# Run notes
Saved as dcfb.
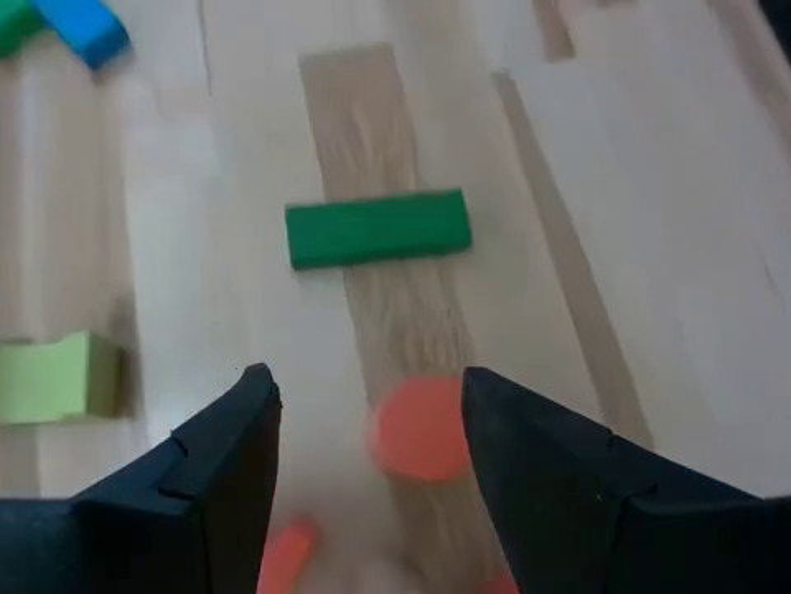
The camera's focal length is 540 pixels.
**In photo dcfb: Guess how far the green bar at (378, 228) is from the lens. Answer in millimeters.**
217 millimetres

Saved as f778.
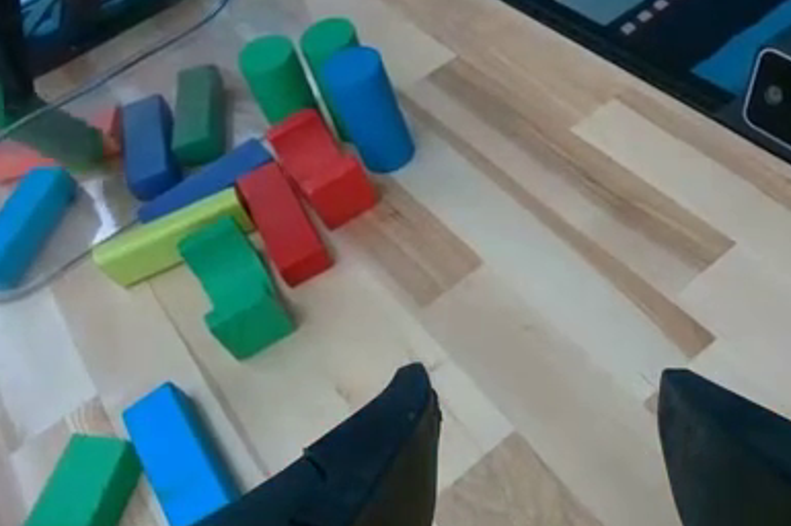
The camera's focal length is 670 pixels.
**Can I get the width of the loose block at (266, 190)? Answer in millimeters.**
25 millimetres

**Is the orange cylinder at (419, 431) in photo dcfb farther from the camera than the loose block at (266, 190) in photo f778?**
no

